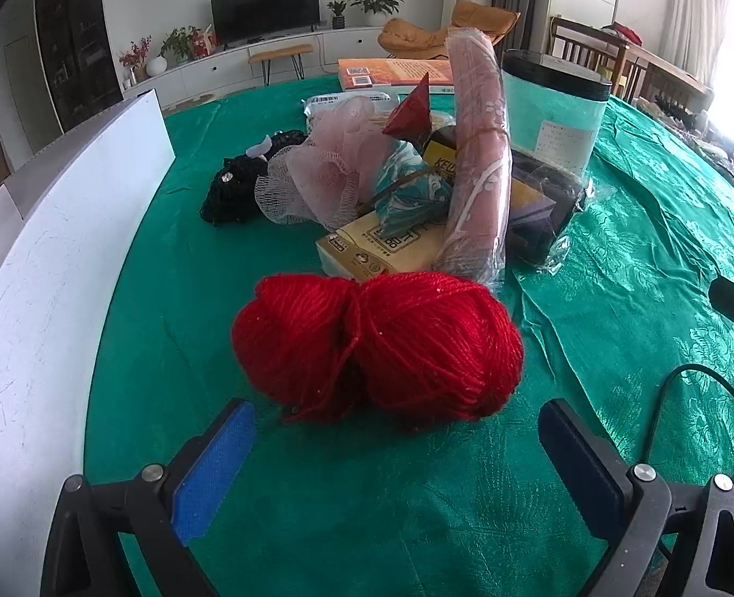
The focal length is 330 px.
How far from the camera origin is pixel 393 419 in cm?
14.4

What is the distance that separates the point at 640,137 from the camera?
0.384 m

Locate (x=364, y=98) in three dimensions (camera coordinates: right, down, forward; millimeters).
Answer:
(-4, -131, 191)

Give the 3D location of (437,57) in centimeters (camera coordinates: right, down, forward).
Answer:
(36.7, -138.0, 150.5)

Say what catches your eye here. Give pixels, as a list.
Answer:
- white box [42, 280]

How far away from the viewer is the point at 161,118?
0.290 meters

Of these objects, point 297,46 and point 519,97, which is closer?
point 519,97

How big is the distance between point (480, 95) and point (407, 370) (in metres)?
0.165

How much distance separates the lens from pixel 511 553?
9.9cm

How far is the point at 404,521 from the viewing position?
0.377ft

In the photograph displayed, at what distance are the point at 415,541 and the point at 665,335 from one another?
0.203 metres

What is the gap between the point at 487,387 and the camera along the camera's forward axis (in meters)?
0.108

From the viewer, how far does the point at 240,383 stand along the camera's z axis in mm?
158

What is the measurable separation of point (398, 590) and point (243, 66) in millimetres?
2952

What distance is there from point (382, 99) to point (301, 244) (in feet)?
0.782

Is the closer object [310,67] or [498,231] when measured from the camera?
[498,231]

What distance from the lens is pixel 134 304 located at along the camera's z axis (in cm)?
19.6

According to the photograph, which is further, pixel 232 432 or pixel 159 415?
pixel 159 415
